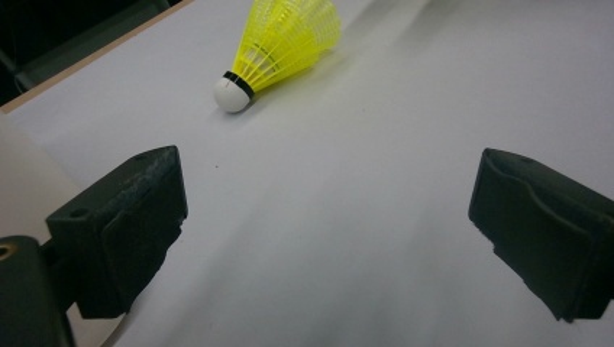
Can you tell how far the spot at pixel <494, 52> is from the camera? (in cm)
22.5 cm
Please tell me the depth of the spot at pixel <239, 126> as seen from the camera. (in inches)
9.1 in
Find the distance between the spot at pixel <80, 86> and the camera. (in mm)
344 mm
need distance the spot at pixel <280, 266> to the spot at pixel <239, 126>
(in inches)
4.7 in
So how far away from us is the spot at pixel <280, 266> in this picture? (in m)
0.149 m
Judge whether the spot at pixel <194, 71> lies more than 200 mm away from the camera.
yes
